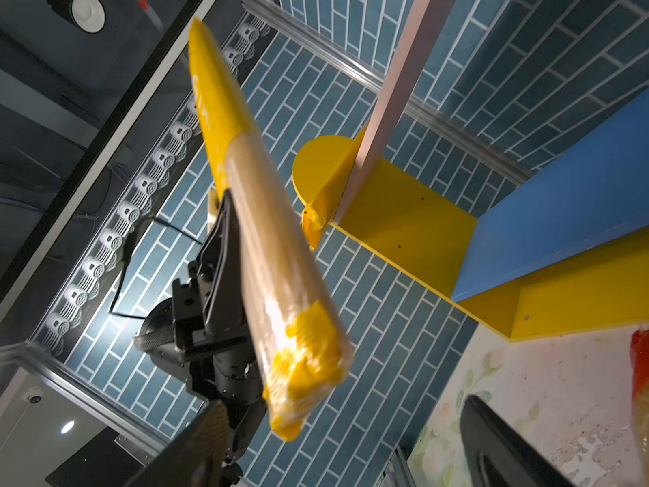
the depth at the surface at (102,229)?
The estimated depth of the surface at (102,229) from the camera is 73.8cm.
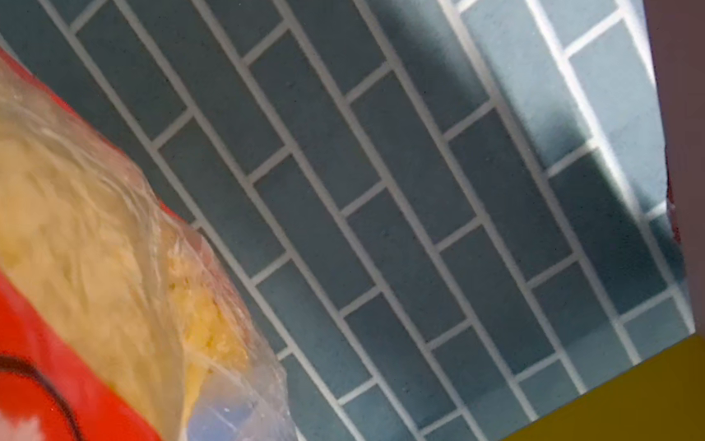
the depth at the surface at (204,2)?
The estimated depth of the surface at (204,2) from the camera is 39.4cm.
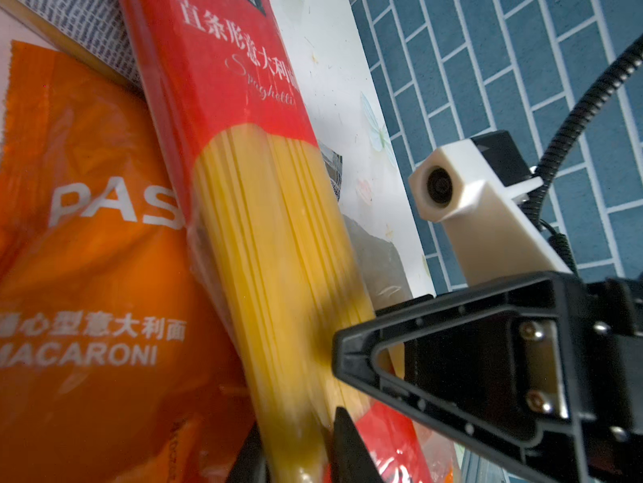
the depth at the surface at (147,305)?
The estimated depth of the surface at (147,305) from the camera is 7.7cm.
